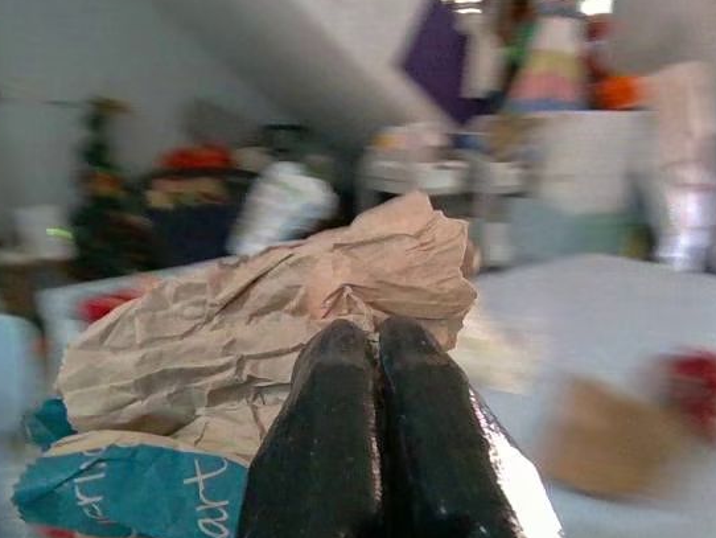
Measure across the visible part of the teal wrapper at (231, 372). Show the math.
Physical size ≈ 11.7 cm
Edge pixels: (63, 528), (424, 195)
Size in pixels = √((424 − 63)² + (528 − 195)²) = 491 px
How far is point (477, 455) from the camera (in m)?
0.061
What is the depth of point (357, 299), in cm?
12.8
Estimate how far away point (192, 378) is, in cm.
12.6
